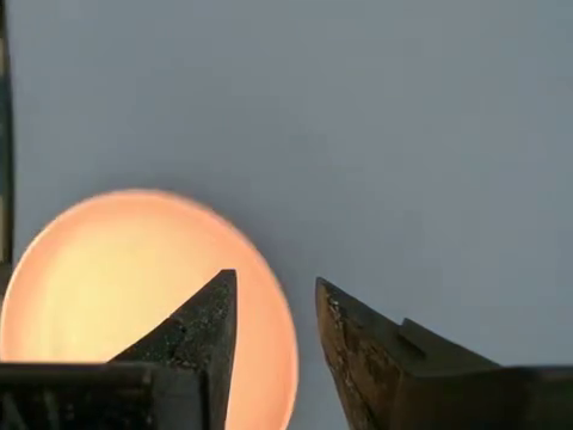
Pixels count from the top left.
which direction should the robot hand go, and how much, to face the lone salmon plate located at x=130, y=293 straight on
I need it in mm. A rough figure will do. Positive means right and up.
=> (-79, -80)
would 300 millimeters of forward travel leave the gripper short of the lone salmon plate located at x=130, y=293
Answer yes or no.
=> No
